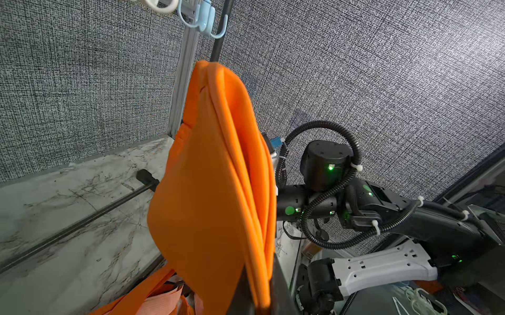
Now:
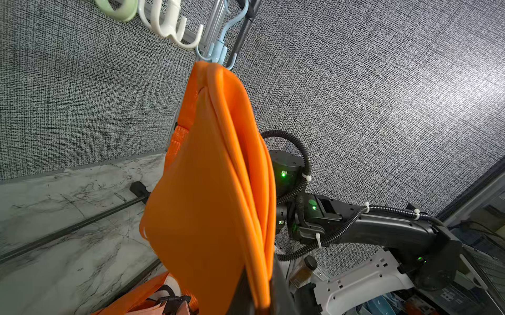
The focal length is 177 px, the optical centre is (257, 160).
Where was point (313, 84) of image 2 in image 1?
[319, 45]
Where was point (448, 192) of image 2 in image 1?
[472, 155]
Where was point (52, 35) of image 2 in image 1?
[19, 17]
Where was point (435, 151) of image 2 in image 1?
[461, 111]
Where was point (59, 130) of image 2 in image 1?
[54, 124]
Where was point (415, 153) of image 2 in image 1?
[437, 115]
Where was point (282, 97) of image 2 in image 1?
[285, 64]
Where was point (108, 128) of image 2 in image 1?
[105, 117]
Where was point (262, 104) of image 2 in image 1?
[263, 74]
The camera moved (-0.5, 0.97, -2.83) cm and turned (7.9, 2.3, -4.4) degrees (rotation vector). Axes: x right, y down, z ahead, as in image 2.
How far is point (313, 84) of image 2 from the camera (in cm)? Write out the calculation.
In image 1: (319, 45)
Lens distortion: small, but non-square pixels can throw off triangulation
Depth ~ 60.6 cm
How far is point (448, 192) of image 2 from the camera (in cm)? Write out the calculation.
In image 1: (472, 155)
Lens distortion: small
Corrected for the turn = (472, 155) rotated by (-7.9, -2.3, 4.4) degrees = (456, 195)
Shift in x = 456 - 448 = 8 px, too small to triangulate
Depth ~ 54.3 cm
